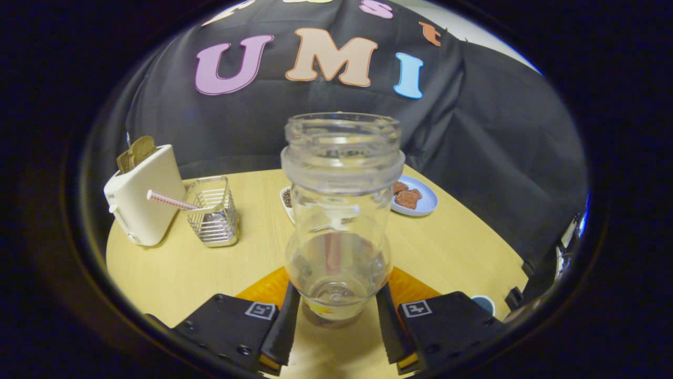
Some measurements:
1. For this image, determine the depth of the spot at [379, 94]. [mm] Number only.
606
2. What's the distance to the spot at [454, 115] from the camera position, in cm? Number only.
81.7
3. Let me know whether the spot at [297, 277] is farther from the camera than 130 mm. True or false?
False
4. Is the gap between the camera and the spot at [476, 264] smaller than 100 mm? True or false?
False
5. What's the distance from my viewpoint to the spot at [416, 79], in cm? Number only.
60.4
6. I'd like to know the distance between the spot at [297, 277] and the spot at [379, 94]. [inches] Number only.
30.7
